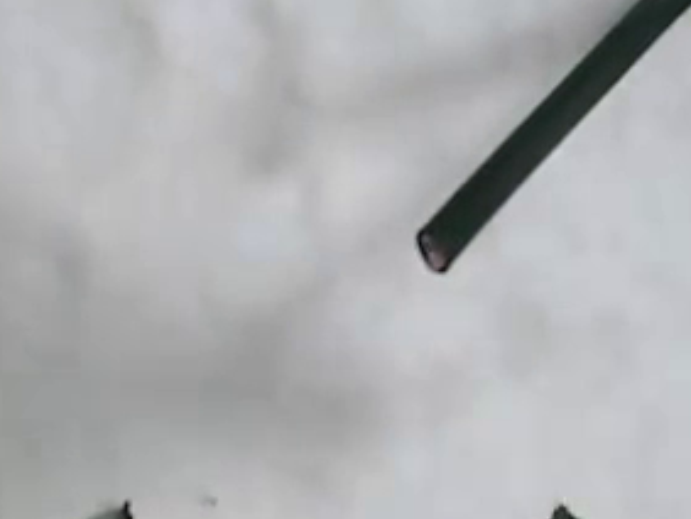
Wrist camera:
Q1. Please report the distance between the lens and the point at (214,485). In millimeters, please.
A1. It's roughly 134 millimeters from the lens.

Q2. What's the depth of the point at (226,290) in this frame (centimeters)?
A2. About 13.0 centimeters from the camera.

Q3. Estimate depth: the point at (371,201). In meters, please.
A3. Approximately 0.130 meters.

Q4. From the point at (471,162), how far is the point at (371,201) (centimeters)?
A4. Best guess: 1.2 centimeters.

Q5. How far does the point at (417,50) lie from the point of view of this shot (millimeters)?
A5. Around 128 millimeters.

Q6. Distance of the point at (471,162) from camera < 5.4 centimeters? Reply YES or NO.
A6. NO

